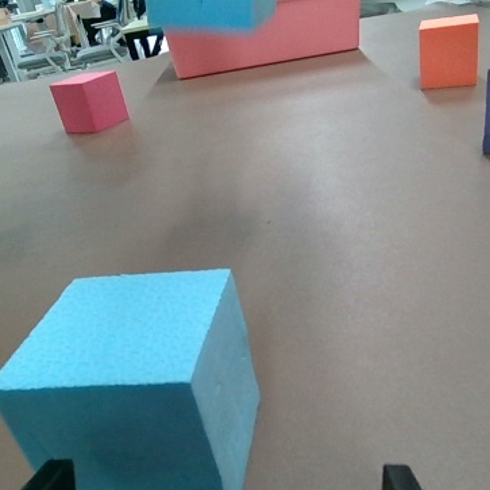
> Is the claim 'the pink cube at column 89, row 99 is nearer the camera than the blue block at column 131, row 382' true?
No
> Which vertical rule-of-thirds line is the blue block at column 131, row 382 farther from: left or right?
Right
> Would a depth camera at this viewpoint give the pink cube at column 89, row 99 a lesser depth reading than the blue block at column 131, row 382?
No
